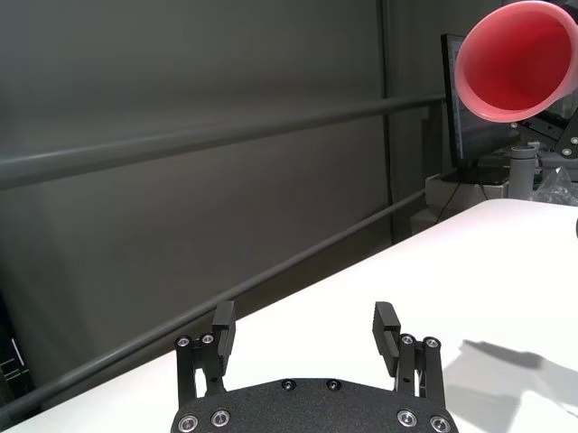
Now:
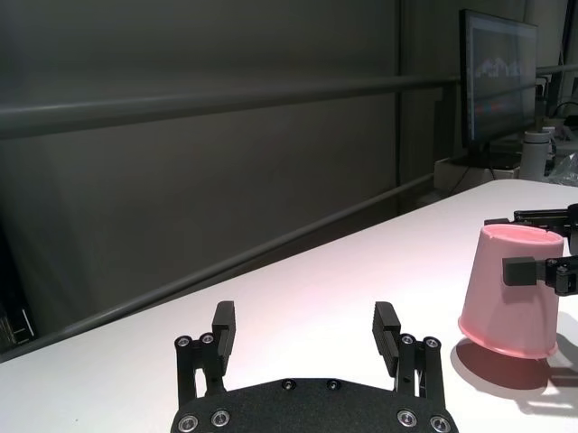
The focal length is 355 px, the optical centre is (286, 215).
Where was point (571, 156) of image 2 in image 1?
[557, 170]
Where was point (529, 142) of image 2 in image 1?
[516, 158]
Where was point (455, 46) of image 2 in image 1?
[438, 64]
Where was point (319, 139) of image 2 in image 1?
[310, 162]
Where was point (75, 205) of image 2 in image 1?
[68, 245]
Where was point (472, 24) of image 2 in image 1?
[454, 48]
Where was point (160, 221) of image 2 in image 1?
[155, 255]
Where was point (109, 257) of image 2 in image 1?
[105, 296]
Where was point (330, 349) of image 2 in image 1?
hidden
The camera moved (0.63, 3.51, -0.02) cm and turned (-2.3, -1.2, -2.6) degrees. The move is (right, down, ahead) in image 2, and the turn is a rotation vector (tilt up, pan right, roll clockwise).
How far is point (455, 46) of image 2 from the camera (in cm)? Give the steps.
Match in image 1: (438, 64)
Lens distortion: small
Without the rotation = (438, 64) rotated by (2.3, 1.2, 2.6) degrees = (457, 53)
Parallax in y = 53 − 46 = 7 px, too small to triangulate
Depth by eye ≈ 162.5 cm
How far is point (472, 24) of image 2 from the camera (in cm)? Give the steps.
Match in image 1: (454, 48)
Lens distortion: small
Without the rotation = (454, 48) rotated by (2.3, 1.2, 2.6) degrees = (475, 37)
Parallax in y = 37 − 24 = 13 px
Pixels from centre = 37 − 215 = -178 px
Depth = (focal length × move down − pixels from centre × move ahead) ÷ parallax = (355 × 3.51 − (-178) × (-0.02)) ÷ 13 = (1246.05 − 3.56) ÷ 13 = 1242.49 ÷ 13 = 95.6 cm
